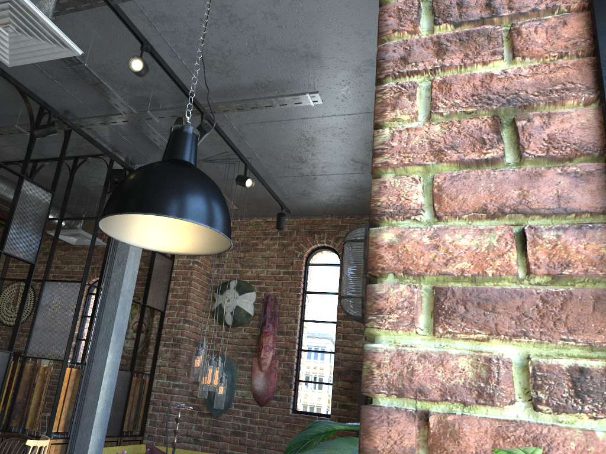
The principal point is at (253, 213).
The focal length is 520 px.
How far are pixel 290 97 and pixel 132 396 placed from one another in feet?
11.3

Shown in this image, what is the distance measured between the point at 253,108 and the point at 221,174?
5.00 feet

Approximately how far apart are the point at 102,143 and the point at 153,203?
3.14 metres

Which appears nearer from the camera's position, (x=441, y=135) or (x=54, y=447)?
(x=441, y=135)

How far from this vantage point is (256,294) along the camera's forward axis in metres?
5.74

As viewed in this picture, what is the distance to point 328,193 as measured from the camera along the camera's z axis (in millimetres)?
5227

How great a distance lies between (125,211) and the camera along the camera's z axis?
6.02 feet

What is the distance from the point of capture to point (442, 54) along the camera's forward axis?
654mm

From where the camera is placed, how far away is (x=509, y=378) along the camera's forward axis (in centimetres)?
50

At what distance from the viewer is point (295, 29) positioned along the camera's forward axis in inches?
118

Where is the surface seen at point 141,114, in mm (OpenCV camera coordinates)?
(-892, -786, 4153)

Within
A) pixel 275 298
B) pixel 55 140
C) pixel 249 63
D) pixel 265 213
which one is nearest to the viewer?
pixel 249 63

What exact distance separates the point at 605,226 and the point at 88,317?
22.1ft

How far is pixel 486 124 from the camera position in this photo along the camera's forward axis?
0.60 meters

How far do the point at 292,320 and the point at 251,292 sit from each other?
54 cm

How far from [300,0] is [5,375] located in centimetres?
321

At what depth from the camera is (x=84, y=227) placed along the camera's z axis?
6.24 meters

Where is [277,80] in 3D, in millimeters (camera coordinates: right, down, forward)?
(157, -891, 3494)

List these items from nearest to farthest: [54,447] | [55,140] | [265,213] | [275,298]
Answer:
[54,447]
[55,140]
[275,298]
[265,213]

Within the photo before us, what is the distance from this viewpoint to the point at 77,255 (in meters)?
6.93

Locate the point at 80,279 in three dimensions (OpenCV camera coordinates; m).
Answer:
(-2.25, 0.85, 6.77)

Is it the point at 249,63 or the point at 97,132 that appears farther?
the point at 97,132

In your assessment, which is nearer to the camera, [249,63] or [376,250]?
[376,250]
